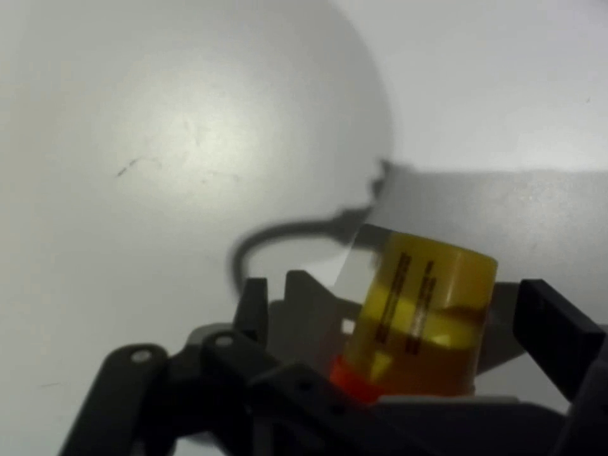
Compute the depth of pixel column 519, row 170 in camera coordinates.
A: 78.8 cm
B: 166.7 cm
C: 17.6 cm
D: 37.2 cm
C: 17.6 cm
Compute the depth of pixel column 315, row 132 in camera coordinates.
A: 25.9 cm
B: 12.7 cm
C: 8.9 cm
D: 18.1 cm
D: 18.1 cm
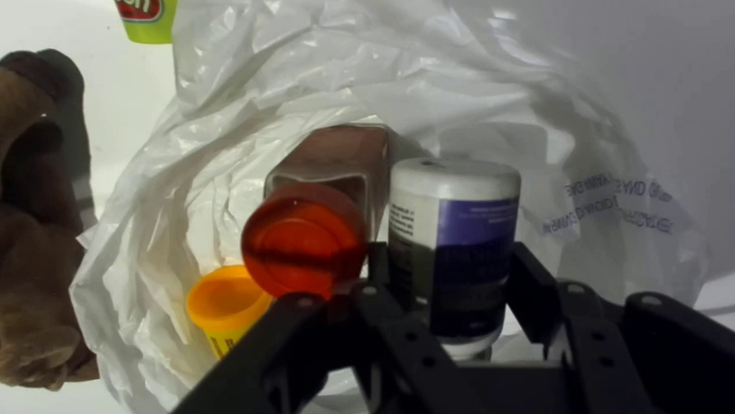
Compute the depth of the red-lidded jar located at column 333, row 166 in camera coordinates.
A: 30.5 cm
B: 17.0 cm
B: 17.0 cm
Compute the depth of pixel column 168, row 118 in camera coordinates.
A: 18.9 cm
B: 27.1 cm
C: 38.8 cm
A: 18.9 cm
